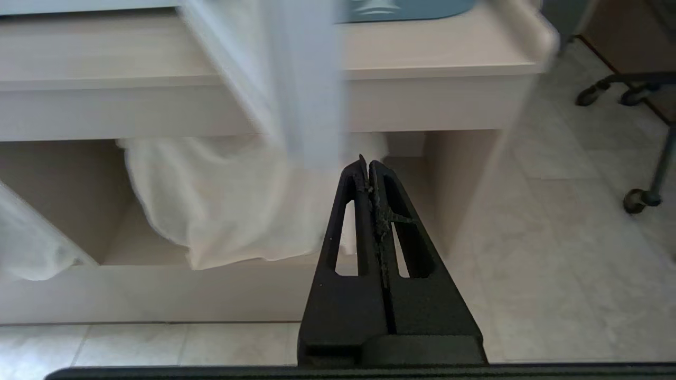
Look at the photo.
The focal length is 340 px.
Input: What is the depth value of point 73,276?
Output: About 82.4 cm from the camera.
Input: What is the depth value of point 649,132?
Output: About 144.2 cm from the camera.
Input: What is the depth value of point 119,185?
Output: About 85.5 cm from the camera.
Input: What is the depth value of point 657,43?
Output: About 149.7 cm from the camera.
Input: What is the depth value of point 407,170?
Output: About 93.9 cm from the camera.
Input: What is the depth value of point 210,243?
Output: About 76.8 cm from the camera.
